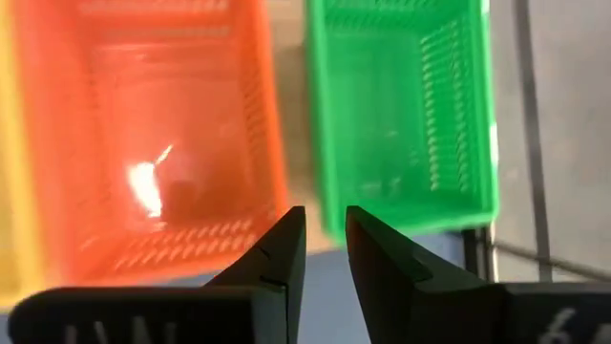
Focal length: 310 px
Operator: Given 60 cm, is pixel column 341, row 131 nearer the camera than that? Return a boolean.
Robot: True
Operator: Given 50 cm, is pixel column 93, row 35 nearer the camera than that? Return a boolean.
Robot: True
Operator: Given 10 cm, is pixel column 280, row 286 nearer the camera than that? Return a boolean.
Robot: True
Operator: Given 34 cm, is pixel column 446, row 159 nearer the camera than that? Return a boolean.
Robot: True
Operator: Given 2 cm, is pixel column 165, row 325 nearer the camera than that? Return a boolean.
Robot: False
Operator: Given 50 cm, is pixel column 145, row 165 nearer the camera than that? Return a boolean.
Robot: True
